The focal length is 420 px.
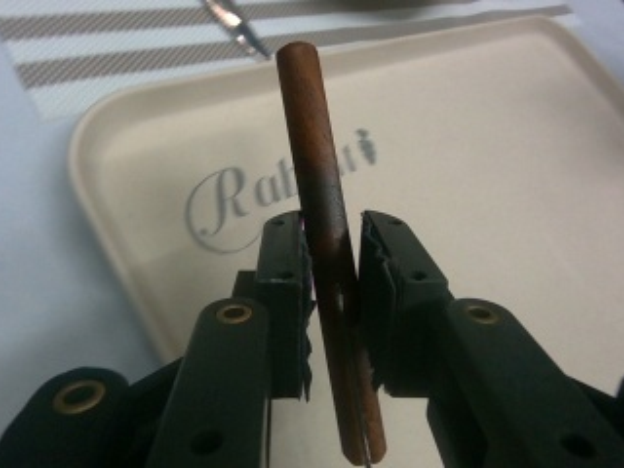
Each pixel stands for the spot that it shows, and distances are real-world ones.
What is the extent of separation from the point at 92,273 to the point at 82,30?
0.343ft

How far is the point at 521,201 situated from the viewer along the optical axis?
9.23 inches

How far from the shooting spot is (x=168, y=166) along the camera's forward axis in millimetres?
153

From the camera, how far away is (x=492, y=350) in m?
0.063

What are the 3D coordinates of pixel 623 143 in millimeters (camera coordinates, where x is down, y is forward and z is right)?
(-66, 317, 227)

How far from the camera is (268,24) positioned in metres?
0.213

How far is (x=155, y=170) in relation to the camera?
15.0 cm

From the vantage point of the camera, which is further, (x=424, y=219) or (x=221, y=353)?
(x=424, y=219)

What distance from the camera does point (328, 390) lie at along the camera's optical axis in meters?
0.137

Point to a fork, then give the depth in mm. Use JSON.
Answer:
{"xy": [324, 229], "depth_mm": 96}

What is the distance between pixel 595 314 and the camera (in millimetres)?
220

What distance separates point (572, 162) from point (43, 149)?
29.0 centimetres

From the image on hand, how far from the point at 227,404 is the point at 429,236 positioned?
15.6 centimetres

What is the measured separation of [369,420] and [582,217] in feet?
0.717

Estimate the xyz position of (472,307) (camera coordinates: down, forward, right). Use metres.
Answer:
(0.012, 0.073, 0.027)

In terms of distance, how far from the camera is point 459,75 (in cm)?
26.3

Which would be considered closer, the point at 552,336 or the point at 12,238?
the point at 12,238

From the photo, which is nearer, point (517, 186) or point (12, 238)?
point (12, 238)
